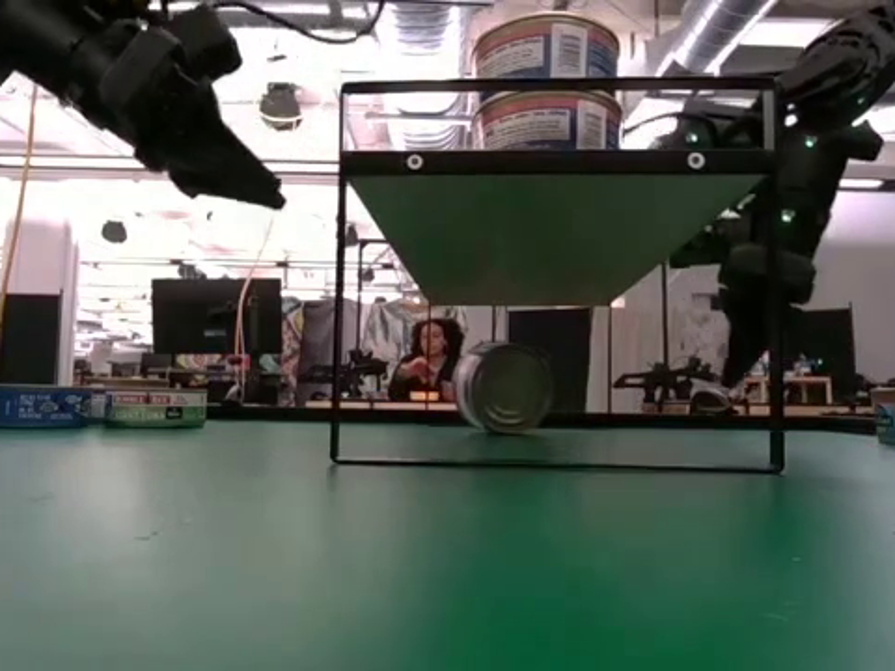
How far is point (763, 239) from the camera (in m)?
0.467
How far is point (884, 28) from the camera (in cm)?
44.2
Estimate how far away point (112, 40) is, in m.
0.409
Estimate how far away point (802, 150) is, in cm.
46.1
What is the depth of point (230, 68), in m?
0.466
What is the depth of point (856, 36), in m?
0.447
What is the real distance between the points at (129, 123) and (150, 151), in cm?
9.2
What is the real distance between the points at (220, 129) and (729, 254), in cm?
35.4
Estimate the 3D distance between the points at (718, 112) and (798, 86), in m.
0.067
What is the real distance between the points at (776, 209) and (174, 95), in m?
0.435
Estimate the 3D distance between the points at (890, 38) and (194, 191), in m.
0.525
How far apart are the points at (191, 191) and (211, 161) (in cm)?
7.9
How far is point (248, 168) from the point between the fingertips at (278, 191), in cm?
3.3
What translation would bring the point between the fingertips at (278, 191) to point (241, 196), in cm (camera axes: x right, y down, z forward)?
-3.2, 0.1, 1.4
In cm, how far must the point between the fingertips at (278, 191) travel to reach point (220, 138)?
5.3
